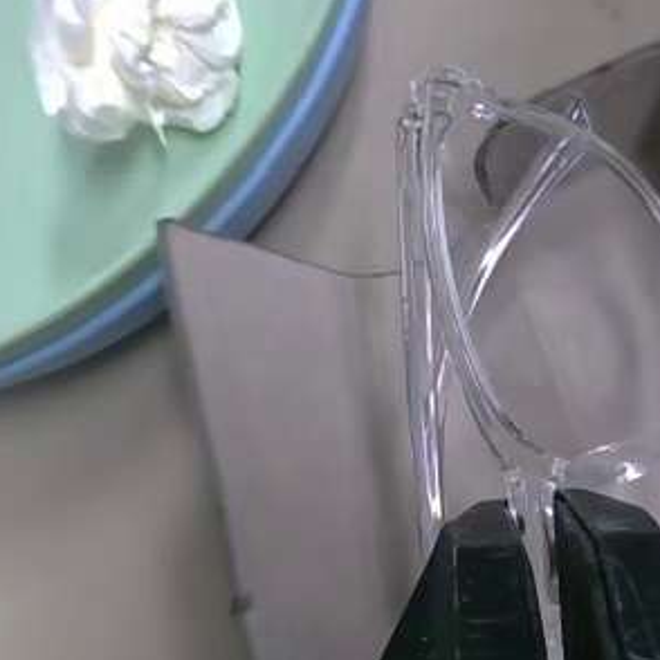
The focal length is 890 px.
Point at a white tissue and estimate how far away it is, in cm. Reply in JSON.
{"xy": [142, 50], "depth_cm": 19.4}
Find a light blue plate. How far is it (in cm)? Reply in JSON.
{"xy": [248, 207], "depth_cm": 18.2}
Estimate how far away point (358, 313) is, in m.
0.17
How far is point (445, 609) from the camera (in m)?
0.07
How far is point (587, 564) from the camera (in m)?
0.08
